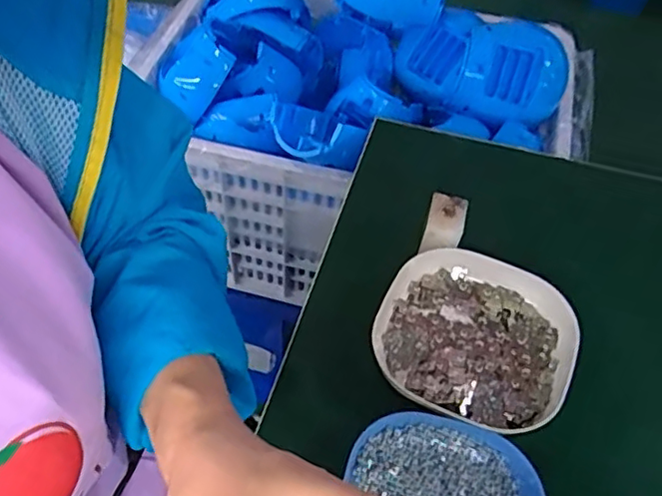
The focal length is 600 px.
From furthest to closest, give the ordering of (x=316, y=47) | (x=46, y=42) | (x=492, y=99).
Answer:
(x=316, y=47) → (x=492, y=99) → (x=46, y=42)

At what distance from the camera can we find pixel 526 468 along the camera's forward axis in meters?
0.416

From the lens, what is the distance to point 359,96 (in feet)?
2.478

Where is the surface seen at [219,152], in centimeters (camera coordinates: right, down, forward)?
(-13.1, -11.2, 69.1)

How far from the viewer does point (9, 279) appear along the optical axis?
229 millimetres

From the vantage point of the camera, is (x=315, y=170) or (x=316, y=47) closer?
(x=315, y=170)

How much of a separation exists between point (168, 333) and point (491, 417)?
0.252m

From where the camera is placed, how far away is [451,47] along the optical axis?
784 mm

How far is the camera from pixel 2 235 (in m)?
0.228

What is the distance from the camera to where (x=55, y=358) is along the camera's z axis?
0.252 meters

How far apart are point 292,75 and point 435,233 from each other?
395 millimetres

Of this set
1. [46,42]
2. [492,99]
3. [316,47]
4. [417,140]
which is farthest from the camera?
[316,47]

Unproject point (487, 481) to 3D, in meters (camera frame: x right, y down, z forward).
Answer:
(0.107, 0.161, 0.418)

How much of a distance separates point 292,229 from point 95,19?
544 millimetres

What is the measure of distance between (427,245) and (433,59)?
385 millimetres

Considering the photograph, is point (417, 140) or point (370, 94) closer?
point (417, 140)

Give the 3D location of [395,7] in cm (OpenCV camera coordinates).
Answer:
(8.1, -30.7, 78.2)

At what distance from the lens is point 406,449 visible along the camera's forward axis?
1.404 ft

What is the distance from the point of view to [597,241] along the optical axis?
0.630m

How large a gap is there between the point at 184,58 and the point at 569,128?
48.9cm

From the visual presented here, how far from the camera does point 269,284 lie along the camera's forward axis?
908mm

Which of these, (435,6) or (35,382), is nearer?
(35,382)

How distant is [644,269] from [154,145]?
1.675ft
